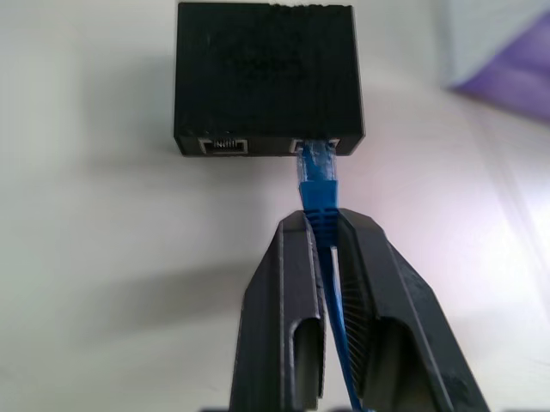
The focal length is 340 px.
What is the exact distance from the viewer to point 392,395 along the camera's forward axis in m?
0.064

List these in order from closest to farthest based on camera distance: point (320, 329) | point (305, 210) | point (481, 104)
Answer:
point (320, 329), point (305, 210), point (481, 104)

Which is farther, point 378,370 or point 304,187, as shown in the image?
point 304,187

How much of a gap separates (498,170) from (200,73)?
13.8 cm

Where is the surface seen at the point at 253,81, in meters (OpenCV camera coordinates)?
(-0.005, -0.036, 0.099)

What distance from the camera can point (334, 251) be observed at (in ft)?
0.303

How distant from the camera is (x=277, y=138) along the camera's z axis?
3.91 inches

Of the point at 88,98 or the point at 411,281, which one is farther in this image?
the point at 88,98

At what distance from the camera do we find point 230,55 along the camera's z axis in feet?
0.326

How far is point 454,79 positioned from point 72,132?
0.157 metres

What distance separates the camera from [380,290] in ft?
0.210

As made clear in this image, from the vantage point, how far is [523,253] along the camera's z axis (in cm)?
14.7

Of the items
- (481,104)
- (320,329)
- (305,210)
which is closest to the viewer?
(320,329)

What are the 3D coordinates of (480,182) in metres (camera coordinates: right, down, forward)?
(0.093, -0.010, 0.149)

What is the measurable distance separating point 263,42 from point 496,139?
0.406ft

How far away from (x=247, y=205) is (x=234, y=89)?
37 mm

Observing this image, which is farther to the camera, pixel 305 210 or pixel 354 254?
pixel 305 210

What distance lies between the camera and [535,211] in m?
0.155

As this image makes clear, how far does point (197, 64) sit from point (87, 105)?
1.68 inches

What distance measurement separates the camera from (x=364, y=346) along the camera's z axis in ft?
0.213

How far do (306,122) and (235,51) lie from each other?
0.097 ft

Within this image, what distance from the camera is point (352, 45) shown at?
0.341 ft

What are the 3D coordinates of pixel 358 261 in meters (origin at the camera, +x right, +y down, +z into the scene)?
(0.018, 0.012, 0.070)
